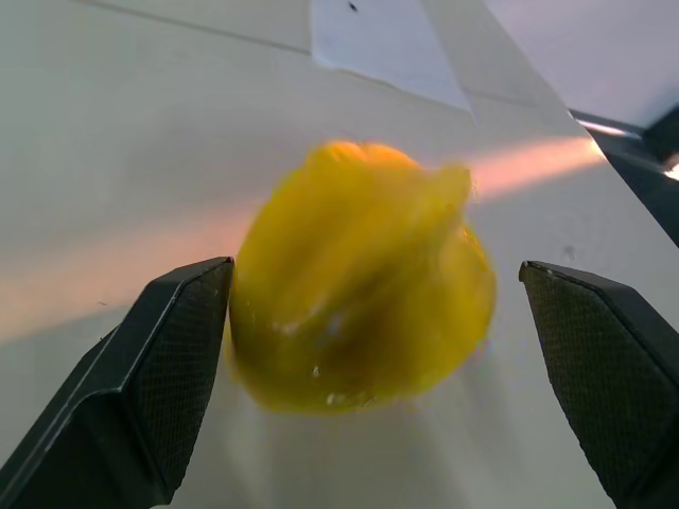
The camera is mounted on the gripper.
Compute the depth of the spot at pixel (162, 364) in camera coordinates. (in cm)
The camera is 6.4 centimetres from the spot at pixel (162, 364).
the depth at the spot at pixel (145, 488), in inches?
I'd estimate 2.5 inches.
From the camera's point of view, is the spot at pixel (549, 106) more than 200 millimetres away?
yes
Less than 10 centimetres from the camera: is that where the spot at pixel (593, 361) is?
yes
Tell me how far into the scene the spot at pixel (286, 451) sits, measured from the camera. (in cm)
Looks like 10.1 centimetres.
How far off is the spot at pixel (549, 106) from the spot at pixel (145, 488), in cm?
About 41.3 centimetres.
